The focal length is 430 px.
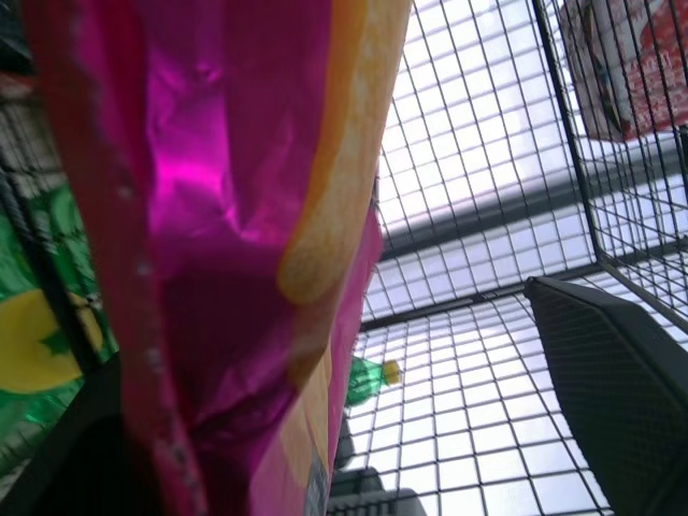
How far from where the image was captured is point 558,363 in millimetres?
88

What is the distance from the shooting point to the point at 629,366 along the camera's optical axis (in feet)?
0.215

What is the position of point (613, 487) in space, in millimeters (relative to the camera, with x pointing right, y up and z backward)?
(45, -38, -69)

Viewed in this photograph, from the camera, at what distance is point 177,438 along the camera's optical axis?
0.050m

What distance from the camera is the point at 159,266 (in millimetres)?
54

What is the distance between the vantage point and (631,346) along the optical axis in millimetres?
66

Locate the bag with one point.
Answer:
(230, 232)

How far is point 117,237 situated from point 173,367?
1.9 cm

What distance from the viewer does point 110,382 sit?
0.206ft

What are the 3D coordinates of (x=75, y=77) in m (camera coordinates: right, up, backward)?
(-0.033, 0.022, -0.052)

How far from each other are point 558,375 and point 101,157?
9.2cm

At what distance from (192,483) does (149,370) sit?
15 millimetres

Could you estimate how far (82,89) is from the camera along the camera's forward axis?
0.172 feet

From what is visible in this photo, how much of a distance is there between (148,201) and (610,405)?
0.260 ft

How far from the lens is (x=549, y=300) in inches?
3.60
